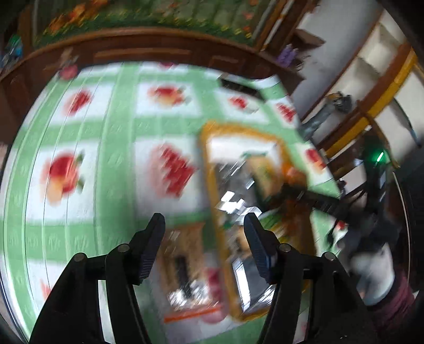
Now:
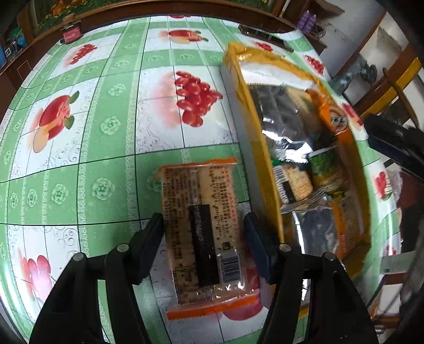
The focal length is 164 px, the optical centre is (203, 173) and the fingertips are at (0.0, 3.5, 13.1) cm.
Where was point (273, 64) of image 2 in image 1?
[240, 134]
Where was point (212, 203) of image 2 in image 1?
[188, 254]
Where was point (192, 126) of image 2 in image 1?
[174, 199]
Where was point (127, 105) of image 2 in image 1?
[125, 176]
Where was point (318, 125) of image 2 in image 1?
[271, 187]
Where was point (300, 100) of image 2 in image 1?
[259, 166]
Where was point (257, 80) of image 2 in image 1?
[224, 153]
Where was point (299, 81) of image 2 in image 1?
[262, 145]
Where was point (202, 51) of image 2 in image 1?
[183, 119]
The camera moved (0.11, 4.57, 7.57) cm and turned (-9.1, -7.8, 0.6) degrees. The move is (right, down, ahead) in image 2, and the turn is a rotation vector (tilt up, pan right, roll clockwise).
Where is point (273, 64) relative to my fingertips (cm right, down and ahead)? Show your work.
Match in image 1: (240, 134)
Lens distortion: too large to triangulate
Depth ≈ 18.8 cm
Right of the camera ≈ 10.4 cm
Down from the camera ≈ -16.4 cm
Offset = (right, down, depth) − fingertips = (10.4, -16.4, 18.8) − (0.0, 3.5, 13.1) = (10.4, -19.9, 5.7) cm
Between the fingers? no
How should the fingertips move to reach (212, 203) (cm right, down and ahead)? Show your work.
Match in image 1: (188, 254)
Lens distortion: too large to triangulate
Depth ≈ 11.1 cm
Right of the camera = (x − centre x) × depth ÷ focal length = (212 − 203) × 11.1 ÷ 164 = 0.6 cm
Down from the camera = (y − centre y) × depth ÷ focal length = (203 − 173) × 11.1 ÷ 164 = 2.0 cm
Offset = (right, down, depth) − fingertips = (0.6, 2.0, 11.1) − (0.0, 3.5, 13.1) = (0.6, -1.5, -2.0) cm
Between the fingers? no
